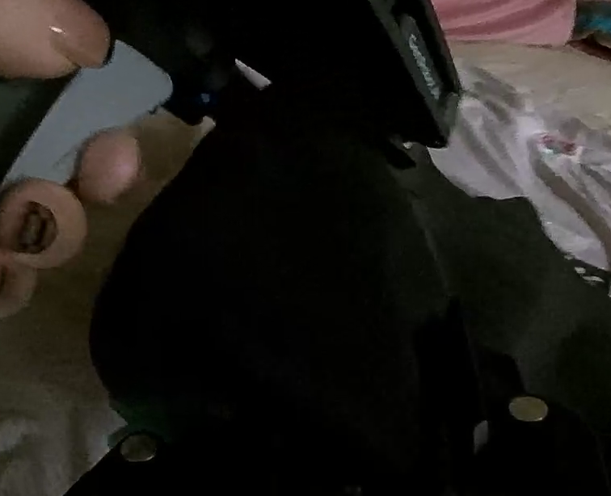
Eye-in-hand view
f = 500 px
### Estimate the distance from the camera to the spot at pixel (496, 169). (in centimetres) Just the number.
38.1

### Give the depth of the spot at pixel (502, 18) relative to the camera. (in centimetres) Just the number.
96.7

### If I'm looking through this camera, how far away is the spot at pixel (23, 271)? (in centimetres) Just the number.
9.0

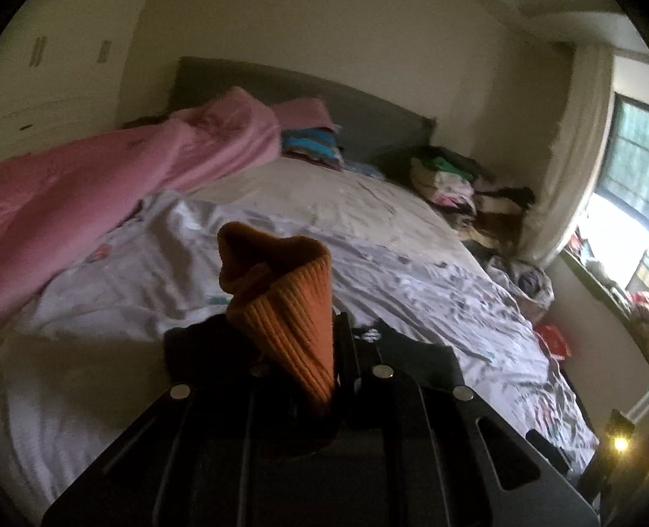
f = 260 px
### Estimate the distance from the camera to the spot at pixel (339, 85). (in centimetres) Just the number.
167.9

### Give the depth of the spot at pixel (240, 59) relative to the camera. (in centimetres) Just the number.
154.4

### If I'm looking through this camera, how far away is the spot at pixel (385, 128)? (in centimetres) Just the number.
179.3

